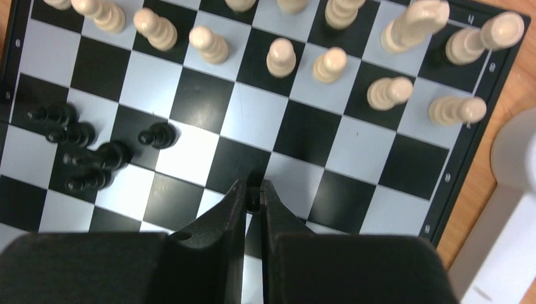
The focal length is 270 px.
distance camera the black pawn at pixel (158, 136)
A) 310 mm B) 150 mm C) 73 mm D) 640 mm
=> B
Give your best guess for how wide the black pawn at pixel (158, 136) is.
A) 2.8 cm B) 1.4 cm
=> B
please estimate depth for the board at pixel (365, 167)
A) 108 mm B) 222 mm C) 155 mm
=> C
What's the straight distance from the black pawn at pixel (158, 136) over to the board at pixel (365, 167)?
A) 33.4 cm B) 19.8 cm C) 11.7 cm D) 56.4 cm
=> C
